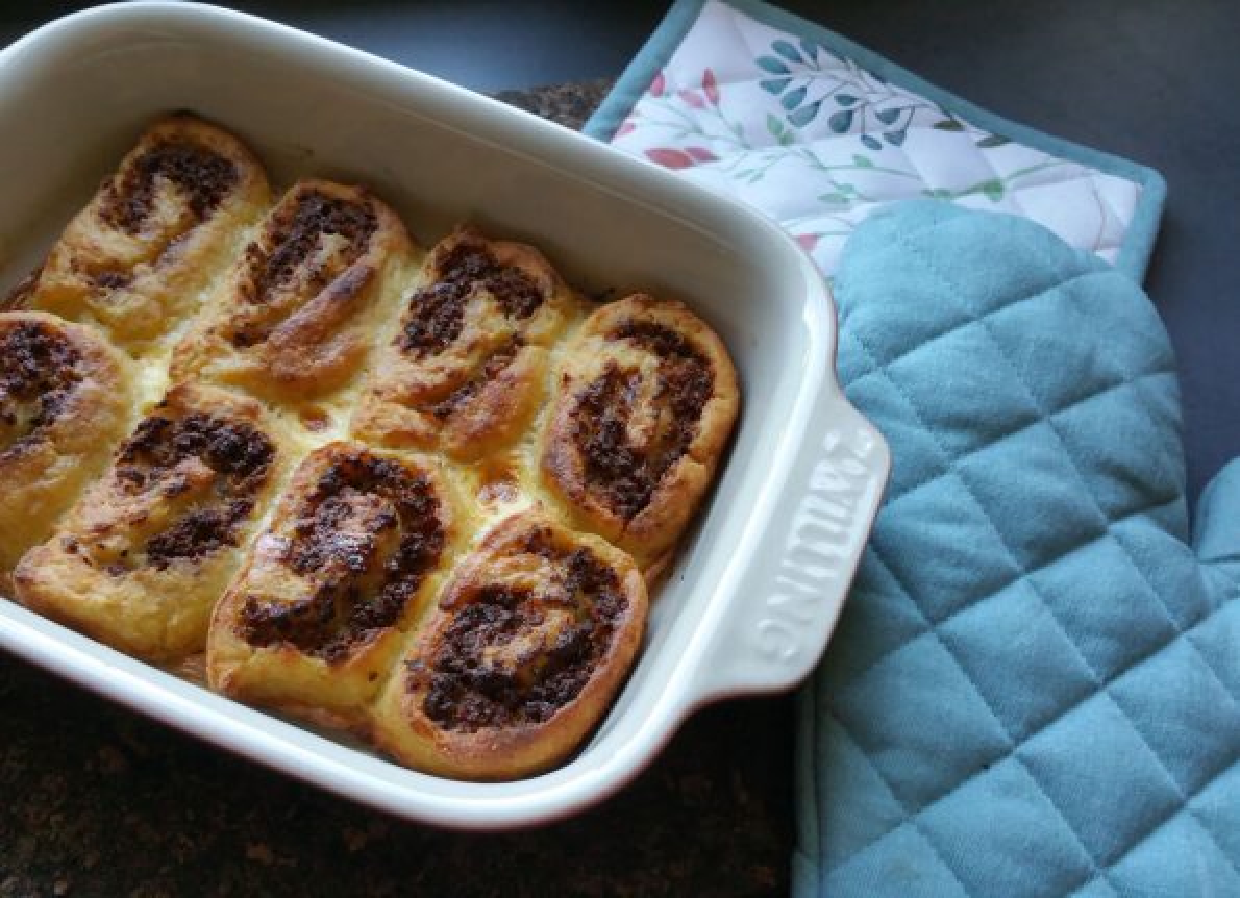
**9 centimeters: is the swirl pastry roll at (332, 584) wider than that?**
No

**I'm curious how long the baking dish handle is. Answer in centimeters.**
Around 8.9 centimeters

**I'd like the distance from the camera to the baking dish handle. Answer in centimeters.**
Around 59.2 centimeters

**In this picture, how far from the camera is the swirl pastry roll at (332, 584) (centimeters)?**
Around 62.4 centimeters

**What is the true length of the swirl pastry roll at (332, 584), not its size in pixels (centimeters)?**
Around 8.9 centimeters

